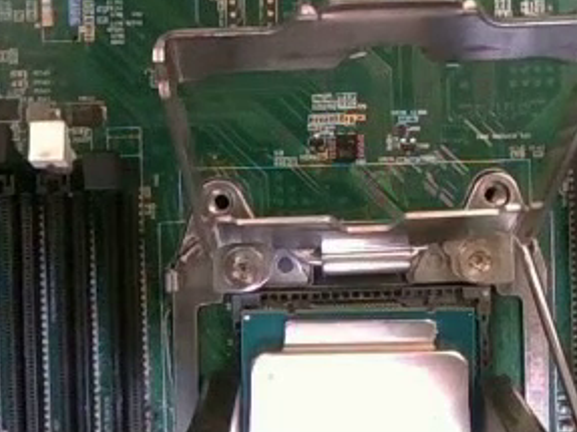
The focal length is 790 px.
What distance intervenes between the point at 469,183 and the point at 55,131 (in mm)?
82

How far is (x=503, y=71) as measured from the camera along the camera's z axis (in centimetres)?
15.9

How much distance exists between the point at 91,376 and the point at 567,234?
0.101 meters

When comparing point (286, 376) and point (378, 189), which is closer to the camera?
point (286, 376)

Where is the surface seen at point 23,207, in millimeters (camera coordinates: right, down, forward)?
(-53, -2, 158)

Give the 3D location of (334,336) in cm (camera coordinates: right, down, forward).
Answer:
(0.9, 2.2, 15.1)

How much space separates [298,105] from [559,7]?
0.057 meters

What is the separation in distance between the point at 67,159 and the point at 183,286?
35 millimetres

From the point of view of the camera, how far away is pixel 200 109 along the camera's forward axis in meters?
0.161

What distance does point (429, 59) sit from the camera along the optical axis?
0.520 feet

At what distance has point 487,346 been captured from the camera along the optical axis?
0.526 ft

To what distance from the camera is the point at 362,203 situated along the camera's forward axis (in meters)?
0.162

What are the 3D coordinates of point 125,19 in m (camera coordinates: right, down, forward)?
(-0.033, -0.040, 0.159)

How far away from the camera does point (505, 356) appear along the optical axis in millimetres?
162

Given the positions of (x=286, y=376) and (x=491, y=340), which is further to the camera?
(x=491, y=340)

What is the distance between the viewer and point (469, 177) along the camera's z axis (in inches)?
6.35

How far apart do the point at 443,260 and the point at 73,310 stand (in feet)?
0.245

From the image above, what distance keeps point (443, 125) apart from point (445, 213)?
0.059 ft

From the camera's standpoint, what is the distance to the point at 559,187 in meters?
0.160

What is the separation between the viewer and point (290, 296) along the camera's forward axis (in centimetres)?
15.9
